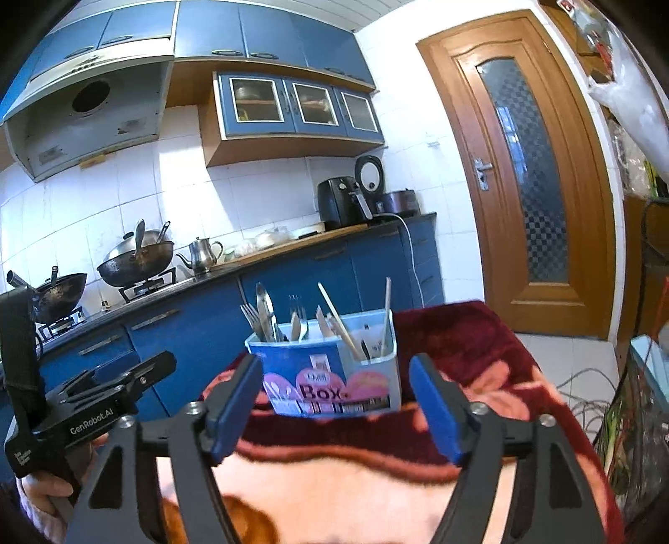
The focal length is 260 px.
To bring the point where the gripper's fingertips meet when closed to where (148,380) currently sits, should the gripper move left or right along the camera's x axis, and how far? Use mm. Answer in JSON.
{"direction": "left", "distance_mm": 132}

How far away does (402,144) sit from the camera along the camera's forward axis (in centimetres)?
143.4

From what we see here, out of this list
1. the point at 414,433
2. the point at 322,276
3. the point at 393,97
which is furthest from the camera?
the point at 393,97

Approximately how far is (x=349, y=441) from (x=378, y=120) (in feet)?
5.966

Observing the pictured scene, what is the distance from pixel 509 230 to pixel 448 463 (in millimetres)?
1361

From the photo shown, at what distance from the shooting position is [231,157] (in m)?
1.084

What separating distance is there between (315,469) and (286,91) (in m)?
1.454

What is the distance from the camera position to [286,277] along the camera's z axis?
0.848m

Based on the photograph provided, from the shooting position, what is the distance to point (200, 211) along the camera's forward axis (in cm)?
108.7

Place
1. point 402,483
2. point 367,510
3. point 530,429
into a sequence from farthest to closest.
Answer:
point 402,483 → point 367,510 → point 530,429

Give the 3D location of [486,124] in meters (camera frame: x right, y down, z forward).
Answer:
(0.818, -0.898, 0.988)

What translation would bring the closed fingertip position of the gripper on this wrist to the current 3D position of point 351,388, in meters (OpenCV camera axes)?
(0.018, 0.081, 0.160)

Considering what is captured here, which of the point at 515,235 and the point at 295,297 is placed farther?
the point at 515,235

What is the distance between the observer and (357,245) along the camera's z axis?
1064 millimetres

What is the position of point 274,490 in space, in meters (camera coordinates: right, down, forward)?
(-0.064, 0.208, 0.202)

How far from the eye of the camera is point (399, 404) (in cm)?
30.3

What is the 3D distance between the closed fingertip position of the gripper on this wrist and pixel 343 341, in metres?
0.143

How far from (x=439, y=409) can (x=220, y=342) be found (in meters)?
0.740

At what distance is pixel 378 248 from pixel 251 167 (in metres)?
0.825

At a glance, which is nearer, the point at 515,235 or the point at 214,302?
the point at 214,302

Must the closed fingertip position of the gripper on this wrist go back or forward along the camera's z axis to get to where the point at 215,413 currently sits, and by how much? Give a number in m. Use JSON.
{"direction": "back", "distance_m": 0.058}

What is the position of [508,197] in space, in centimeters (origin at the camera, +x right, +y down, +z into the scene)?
(92.7, -49.4, 107.5)

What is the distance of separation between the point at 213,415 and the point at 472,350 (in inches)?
15.46

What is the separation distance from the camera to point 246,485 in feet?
0.691

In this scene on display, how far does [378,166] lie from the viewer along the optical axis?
5.098ft

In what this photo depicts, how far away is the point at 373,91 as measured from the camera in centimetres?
137.4

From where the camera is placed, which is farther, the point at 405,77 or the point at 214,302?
the point at 405,77
